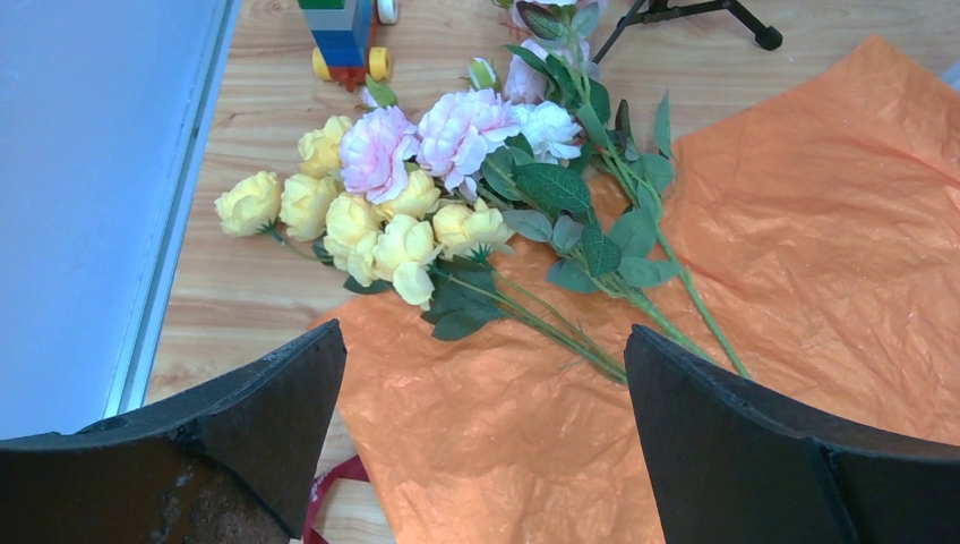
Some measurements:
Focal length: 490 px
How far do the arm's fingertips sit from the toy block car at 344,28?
approx 0.317 m
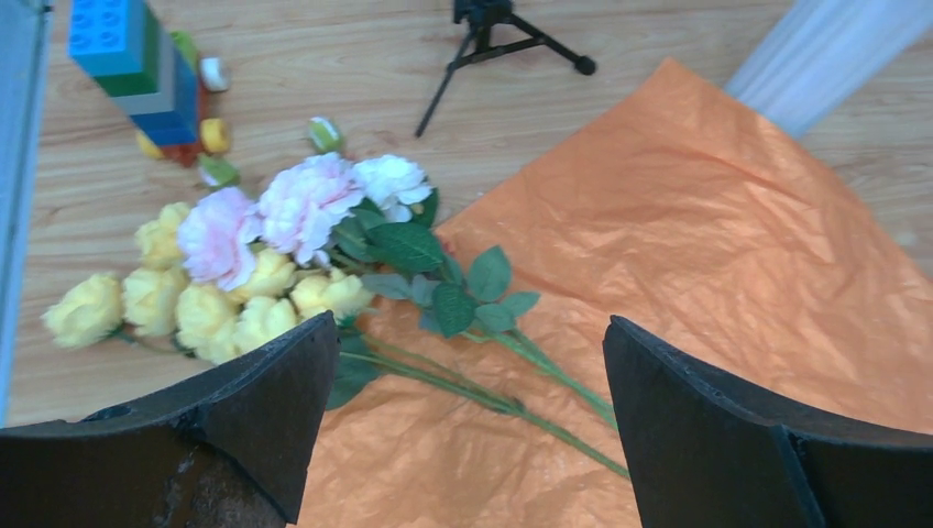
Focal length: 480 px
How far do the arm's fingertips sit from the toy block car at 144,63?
approx 0.310 m
